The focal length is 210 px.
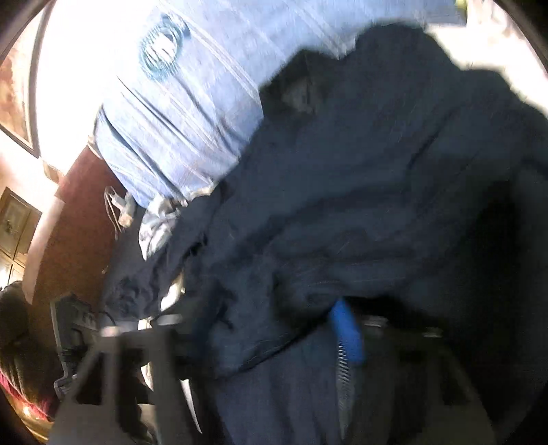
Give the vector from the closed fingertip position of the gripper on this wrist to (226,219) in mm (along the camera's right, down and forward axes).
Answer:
(-63, -45, 153)

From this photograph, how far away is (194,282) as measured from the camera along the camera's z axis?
0.26 metres

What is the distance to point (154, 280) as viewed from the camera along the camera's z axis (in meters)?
0.43

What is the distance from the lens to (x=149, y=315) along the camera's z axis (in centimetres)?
41.2

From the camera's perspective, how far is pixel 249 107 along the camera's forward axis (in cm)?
33.2

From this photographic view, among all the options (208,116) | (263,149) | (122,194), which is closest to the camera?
(263,149)

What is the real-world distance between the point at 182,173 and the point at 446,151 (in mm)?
531

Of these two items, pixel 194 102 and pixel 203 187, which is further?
pixel 203 187

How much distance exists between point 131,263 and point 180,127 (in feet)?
1.35

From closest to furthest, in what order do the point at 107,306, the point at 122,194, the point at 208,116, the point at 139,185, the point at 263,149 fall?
the point at 263,149 < the point at 208,116 < the point at 107,306 < the point at 139,185 < the point at 122,194

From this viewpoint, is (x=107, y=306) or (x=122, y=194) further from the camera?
(x=122, y=194)

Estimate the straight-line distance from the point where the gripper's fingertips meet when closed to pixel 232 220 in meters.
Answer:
0.15

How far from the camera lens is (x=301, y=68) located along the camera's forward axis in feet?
0.81

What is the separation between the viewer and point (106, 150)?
527 mm

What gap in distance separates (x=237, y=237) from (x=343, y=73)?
0.23 metres

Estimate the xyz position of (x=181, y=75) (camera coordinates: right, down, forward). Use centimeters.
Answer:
(-17.9, -30.0, 31.2)

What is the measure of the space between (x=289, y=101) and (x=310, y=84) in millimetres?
52

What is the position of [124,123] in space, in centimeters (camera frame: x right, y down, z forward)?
(-41.0, -28.5, 42.9)

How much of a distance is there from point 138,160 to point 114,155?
14.6 cm

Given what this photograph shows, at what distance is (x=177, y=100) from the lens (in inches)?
13.92

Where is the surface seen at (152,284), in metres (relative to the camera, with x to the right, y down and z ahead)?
(-0.281, 0.139, 0.427)

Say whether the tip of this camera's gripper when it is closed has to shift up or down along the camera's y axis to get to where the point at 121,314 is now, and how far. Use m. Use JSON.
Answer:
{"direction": "down", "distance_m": 0.198}

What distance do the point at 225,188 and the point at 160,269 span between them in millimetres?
249

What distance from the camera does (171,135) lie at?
1.371 ft

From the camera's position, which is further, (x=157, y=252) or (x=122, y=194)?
(x=122, y=194)

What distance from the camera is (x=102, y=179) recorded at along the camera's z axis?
673mm
